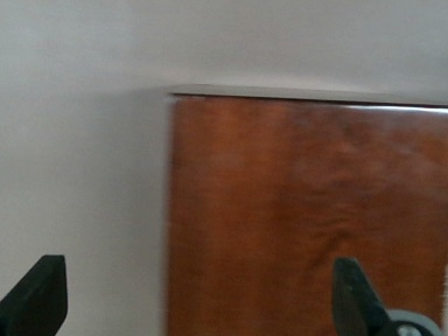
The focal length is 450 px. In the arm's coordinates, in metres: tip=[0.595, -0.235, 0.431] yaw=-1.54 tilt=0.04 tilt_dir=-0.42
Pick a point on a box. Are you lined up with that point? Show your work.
Box: pixel (311, 234)
Where the gripper would land: (212, 167)
Gap right in the picture ≈ 0.084 m
Gap up in the picture ≈ -0.061 m
Picture right, in the arm's axes = (cos(yaw), sin(yaw)) = (cos(-1.54), sin(-1.54)) = (0.031, -1.000)
Picture up, in the arm's axes = (-sin(yaw), cos(yaw)) = (1.000, 0.031)
Move = gap right * picture right + gap up * picture up = 0.084 * (0.031, -1.000) + (-0.061) * (1.000, 0.031) = (-0.058, -0.086) m
Target = tip + move = (0.595, -0.235) + (-0.058, -0.086) = (0.537, -0.321) m
Distance to move = sqrt((-0.058)^2 + (-0.086)^2) = 0.104 m
Lined up (within 0.02 m)? 0.104 >= 0.02, so no
